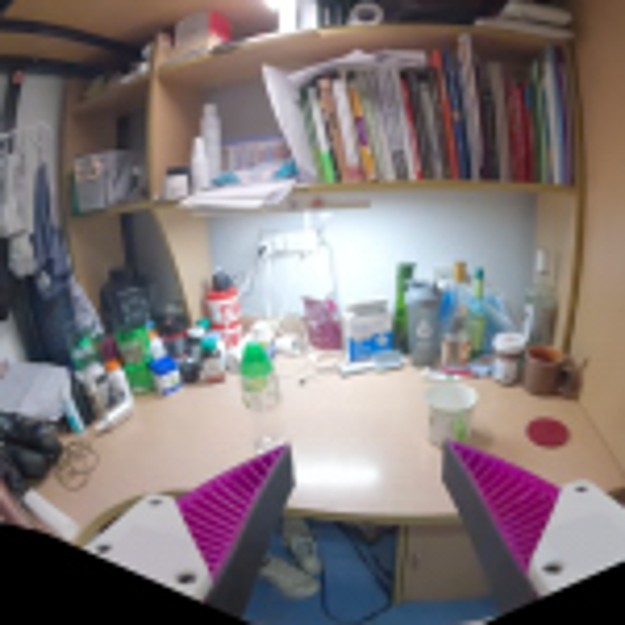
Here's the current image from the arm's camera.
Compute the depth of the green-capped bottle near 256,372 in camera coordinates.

Maybe 55.3 cm.

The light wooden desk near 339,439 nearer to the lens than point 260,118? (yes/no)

Yes.

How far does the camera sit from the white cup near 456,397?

Roughly 64.2 cm from the viewpoint.

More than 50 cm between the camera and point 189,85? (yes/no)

Yes.

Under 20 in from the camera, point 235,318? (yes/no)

No.

